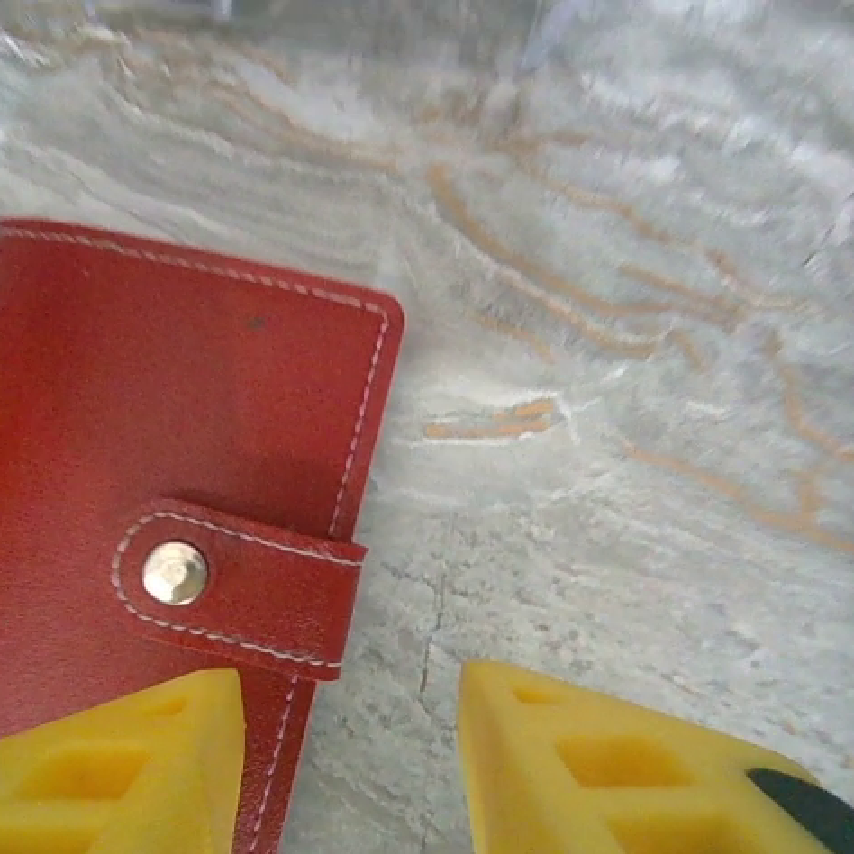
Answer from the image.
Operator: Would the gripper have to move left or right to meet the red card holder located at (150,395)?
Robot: Left
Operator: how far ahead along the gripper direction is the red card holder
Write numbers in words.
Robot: Four centimetres
